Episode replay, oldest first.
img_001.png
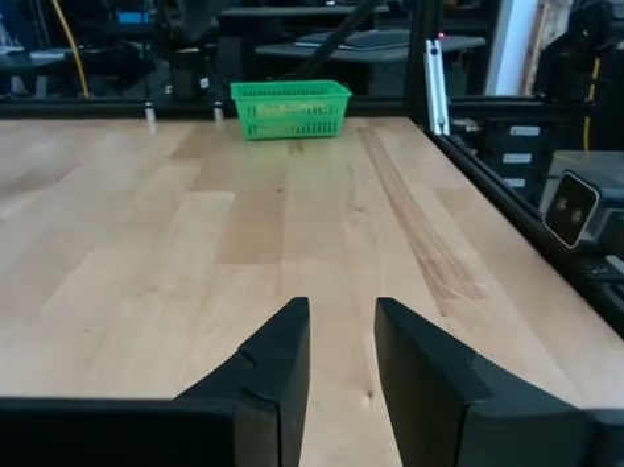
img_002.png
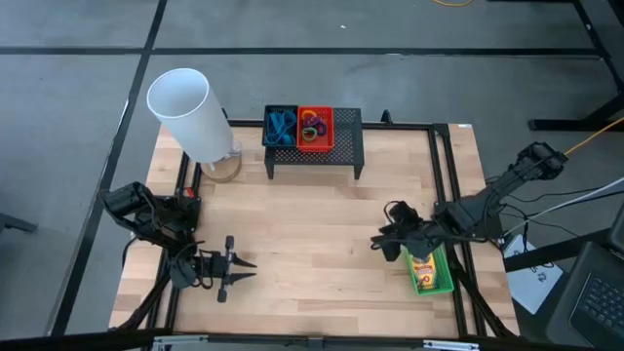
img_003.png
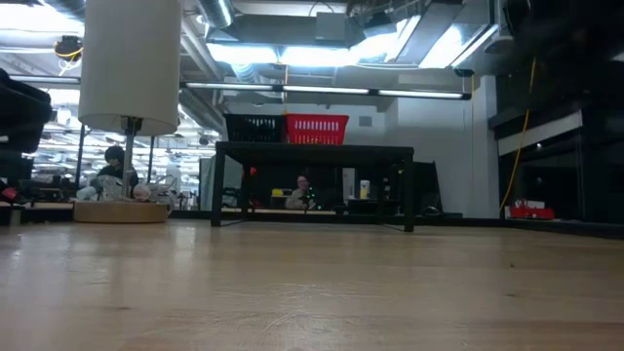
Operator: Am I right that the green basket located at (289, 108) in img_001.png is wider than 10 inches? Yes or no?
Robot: no
